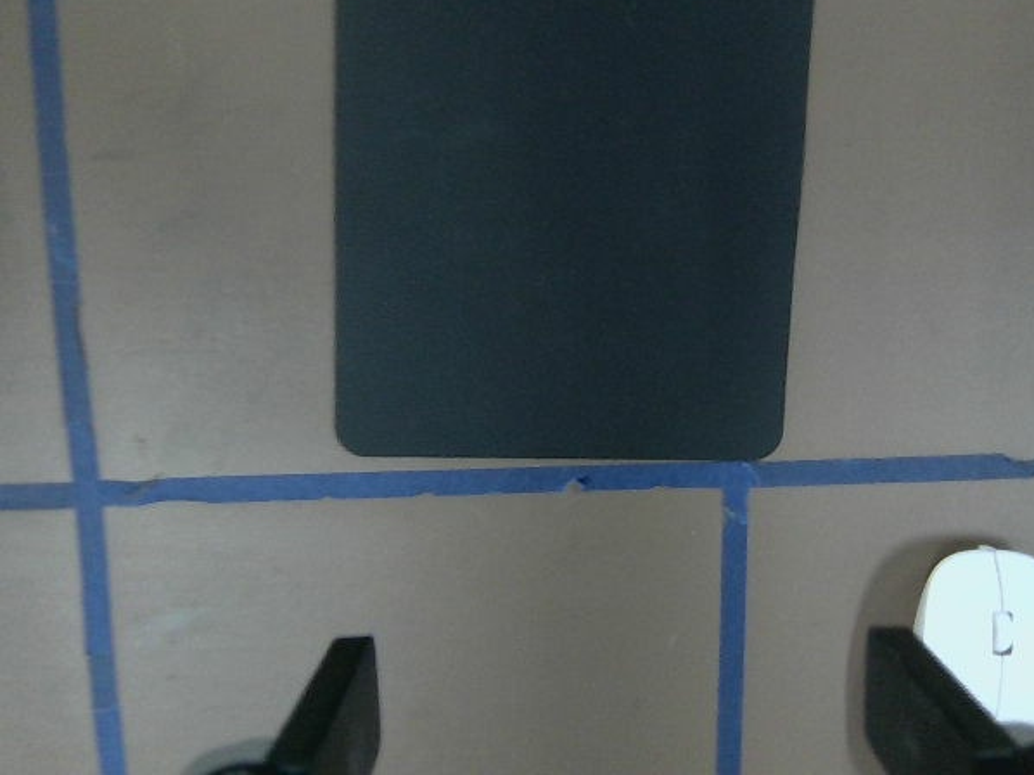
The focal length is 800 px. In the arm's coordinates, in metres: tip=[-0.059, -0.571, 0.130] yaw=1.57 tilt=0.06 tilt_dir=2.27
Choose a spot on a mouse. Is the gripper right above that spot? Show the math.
Mouse: pixel (993, 609)
Where the gripper would land: (573, 489)
Gap right in the picture ≈ 0.151 m
Gap up in the picture ≈ -0.046 m
Picture right, in the arm's axes = (cos(yaw), sin(yaw)) = (cos(1.57), sin(1.57)) = (0.001, 1.000)
Picture up, in the arm's axes = (-sin(yaw), cos(yaw)) = (-1.000, 0.001)
Move = gap right × picture right + gap up × picture up = 0.151 × (0.001, 1.000) + (-0.046) × (-1.000, 0.001) = (0.046, 0.151) m
Goal = tip + move = (-0.059, -0.571) + (0.046, 0.151) = (-0.013, -0.420) m
Length of the move = √(0.046² + 0.151²) = 0.158 m
Lined up (within 0.02 m)? 0.158 ≥ 0.02, so no
